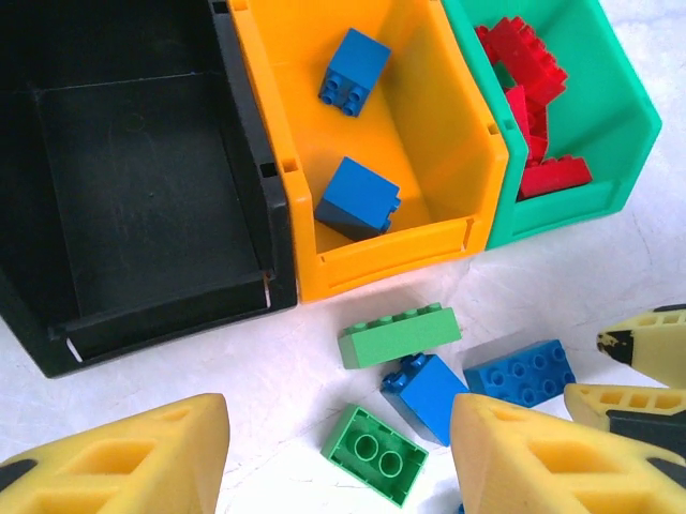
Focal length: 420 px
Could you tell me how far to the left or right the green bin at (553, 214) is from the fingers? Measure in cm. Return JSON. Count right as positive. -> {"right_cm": 14.0}
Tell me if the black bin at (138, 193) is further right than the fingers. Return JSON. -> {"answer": false}
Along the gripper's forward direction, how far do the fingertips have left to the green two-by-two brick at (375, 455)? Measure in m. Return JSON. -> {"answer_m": 0.085}
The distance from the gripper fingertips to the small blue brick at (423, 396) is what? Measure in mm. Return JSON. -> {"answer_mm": 147}
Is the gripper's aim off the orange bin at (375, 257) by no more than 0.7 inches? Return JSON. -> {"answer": false}
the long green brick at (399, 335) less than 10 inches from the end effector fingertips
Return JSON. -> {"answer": true}
